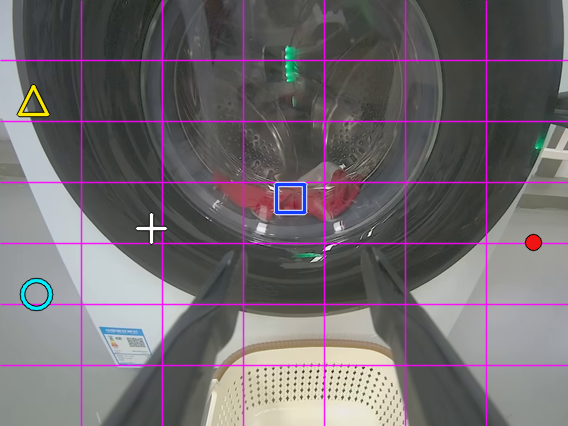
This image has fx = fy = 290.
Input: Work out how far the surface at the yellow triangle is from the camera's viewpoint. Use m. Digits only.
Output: 0.261
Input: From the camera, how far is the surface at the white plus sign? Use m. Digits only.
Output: 0.347
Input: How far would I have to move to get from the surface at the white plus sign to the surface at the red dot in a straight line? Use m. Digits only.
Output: 1.286
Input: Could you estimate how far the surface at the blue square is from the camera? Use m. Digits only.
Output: 0.418
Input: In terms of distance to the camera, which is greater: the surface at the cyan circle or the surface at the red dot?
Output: surface at the red dot
